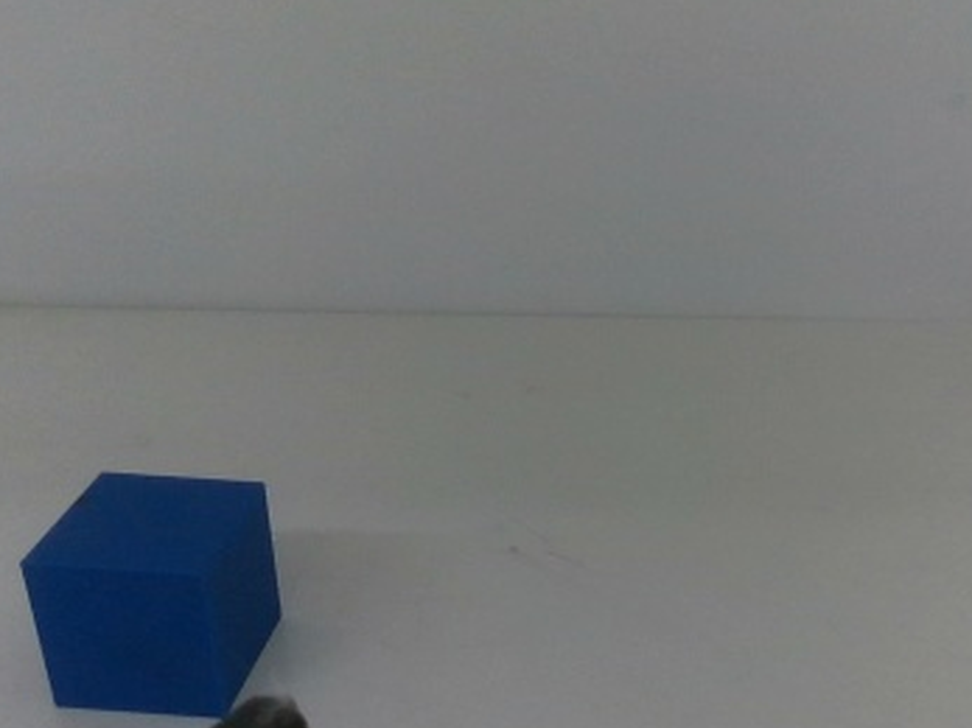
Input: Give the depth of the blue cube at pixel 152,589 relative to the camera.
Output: 0.350 meters.
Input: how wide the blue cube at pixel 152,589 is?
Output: 0.075 meters.
